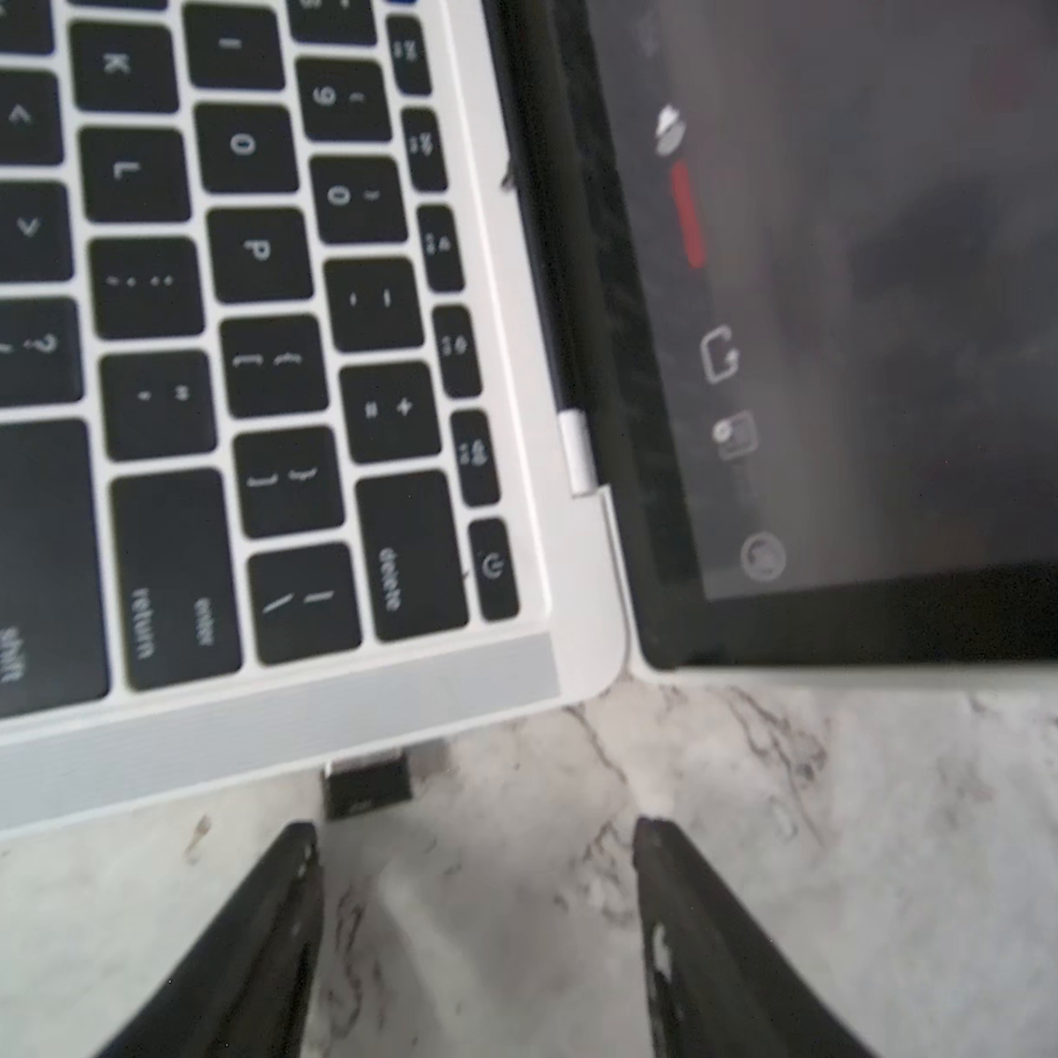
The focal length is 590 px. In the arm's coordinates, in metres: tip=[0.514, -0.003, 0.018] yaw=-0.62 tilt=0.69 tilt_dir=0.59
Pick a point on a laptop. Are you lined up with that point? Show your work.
Laptop: at (247, 387)
Going straight down, the gripper lands at: (454, 842)
Gap right in the image ≈ -0.039 m
Gap up in the image ≈ 0.070 m
Image right, in the arm's axes = (cos(yaw), sin(yaw)) = (cos(-0.62), sin(-0.62)) = (0.814, -0.581)
Image up, in the arm's axes = (-sin(yaw), cos(yaw)) = (0.581, 0.814)
Move = gap right × image right + gap up × image up = -0.039 × (0.814, -0.581) + 0.070 × (0.581, 0.814) = (0.009, 0.080) m
Target = tip + move = (0.514, -0.003) + (0.009, 0.080) = (0.523, 0.077) m
Distance to move = √(0.009² + 0.080²) = 0.081 m
Lined up (within 0.02 m)? 0.081 ≥ 0.02, so no
